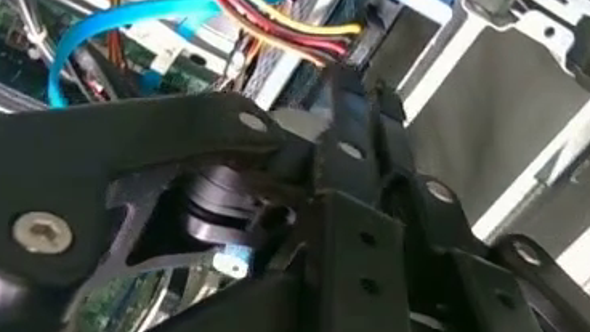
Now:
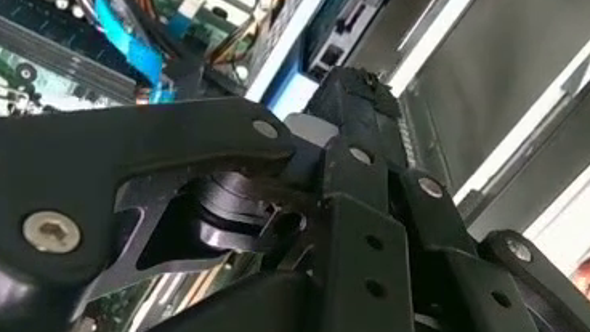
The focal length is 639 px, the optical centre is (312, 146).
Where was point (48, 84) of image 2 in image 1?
hidden
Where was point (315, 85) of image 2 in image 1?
hidden
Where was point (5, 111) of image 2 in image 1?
out of view
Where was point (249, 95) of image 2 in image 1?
hidden
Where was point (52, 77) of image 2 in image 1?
hidden
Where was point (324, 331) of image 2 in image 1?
on the gripper
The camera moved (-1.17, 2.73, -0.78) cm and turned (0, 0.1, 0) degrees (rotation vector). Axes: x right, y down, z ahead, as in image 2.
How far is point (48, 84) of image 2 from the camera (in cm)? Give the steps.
In image 1: hidden, so can't triangulate
Depth ≈ 36.9 cm
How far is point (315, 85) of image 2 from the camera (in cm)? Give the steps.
In image 1: hidden, so can't triangulate
Depth ≈ 21.3 cm
